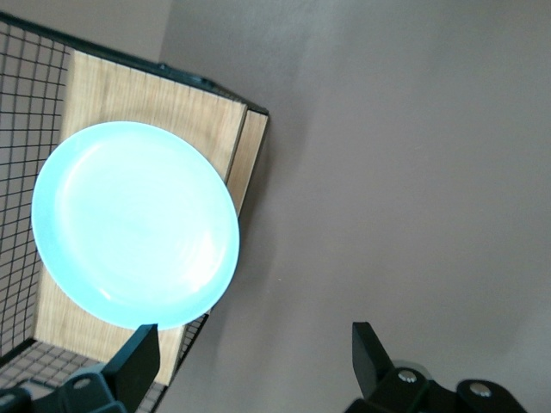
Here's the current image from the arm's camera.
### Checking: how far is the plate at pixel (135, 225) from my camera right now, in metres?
0.29 m

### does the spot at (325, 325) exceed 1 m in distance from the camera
No

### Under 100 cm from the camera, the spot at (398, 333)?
Yes

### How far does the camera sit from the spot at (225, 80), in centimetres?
42 cm

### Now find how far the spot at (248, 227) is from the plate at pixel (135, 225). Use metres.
0.19 m

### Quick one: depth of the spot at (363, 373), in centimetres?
13 cm

